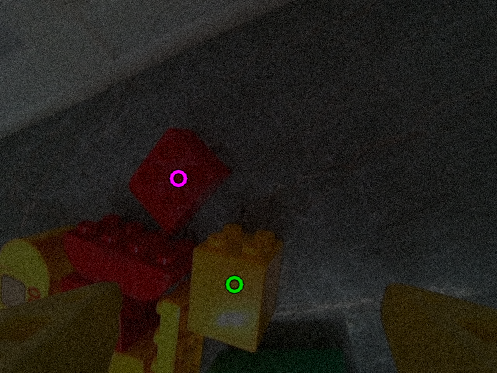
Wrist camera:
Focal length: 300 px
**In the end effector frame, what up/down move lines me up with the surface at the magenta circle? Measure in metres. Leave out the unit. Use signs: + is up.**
0.015

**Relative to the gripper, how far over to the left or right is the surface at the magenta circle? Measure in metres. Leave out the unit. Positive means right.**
-0.033

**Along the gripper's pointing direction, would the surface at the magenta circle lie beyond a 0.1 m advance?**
no

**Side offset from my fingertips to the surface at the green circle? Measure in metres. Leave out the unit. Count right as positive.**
-0.007

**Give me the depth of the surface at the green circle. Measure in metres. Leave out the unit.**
0.121

